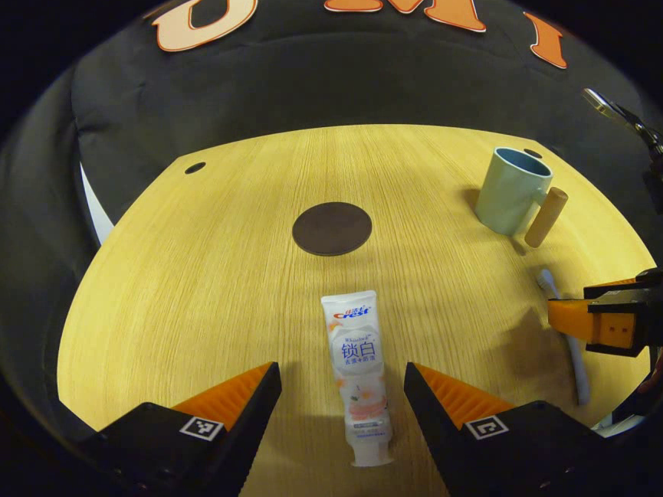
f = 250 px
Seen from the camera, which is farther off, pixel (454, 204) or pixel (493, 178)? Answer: Checking pixel (454, 204) against pixel (493, 178), the farther from the camera turns out to be pixel (454, 204).
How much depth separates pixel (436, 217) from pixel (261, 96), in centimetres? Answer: Taking pixel (436, 217) as the reference, pixel (261, 96) is farther away by 21.9 cm.
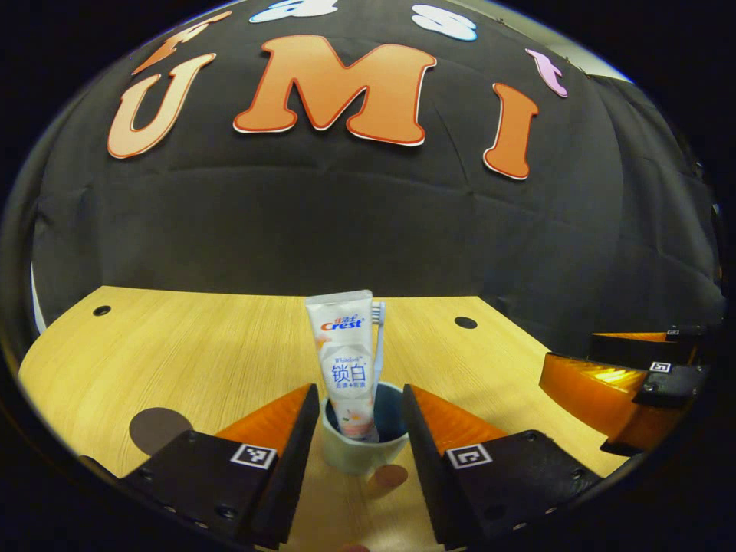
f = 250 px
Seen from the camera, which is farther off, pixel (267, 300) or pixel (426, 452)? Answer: Checking pixel (267, 300) against pixel (426, 452), the farther from the camera turns out to be pixel (267, 300).
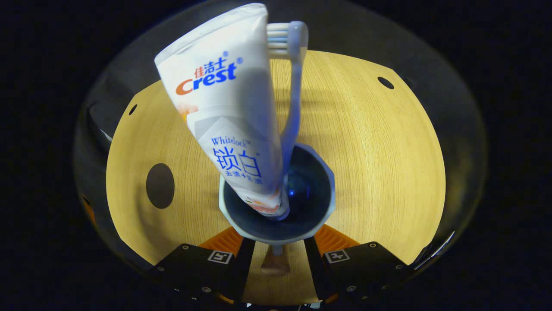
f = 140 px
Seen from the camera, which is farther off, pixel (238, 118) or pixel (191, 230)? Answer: Checking pixel (238, 118) against pixel (191, 230), the farther from the camera turns out to be pixel (191, 230).
